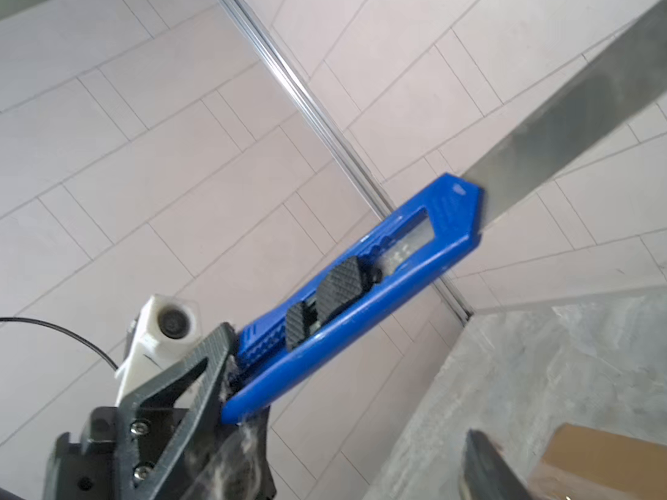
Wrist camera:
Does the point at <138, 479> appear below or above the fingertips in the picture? below
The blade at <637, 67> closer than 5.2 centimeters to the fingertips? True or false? false
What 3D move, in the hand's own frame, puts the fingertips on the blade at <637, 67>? right 5.6 centimeters / up 7.7 centimeters / forward 2.0 centimeters
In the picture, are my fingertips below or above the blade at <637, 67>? below
